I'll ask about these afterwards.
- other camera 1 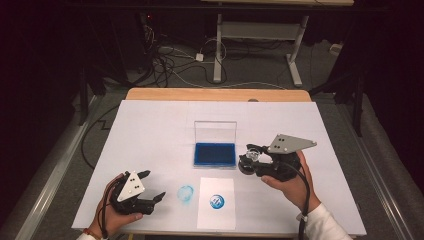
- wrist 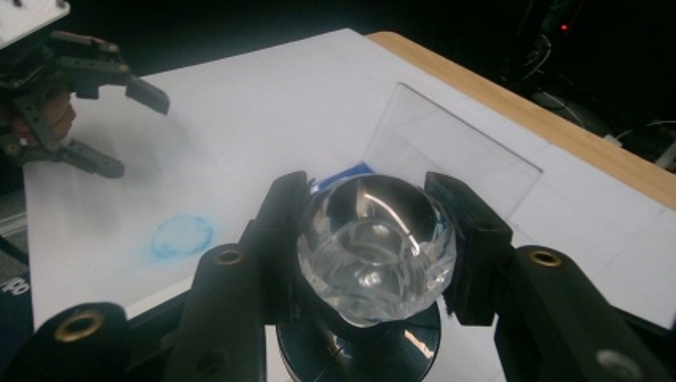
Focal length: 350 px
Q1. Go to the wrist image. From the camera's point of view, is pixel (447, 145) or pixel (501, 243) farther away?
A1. Pixel (447, 145).

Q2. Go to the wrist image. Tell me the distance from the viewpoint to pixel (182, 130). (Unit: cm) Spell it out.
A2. Thirty-nine centimetres.

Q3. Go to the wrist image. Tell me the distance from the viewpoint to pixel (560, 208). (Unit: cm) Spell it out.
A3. Thirty-two centimetres.

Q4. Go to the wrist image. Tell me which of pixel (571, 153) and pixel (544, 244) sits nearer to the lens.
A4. Pixel (544, 244).

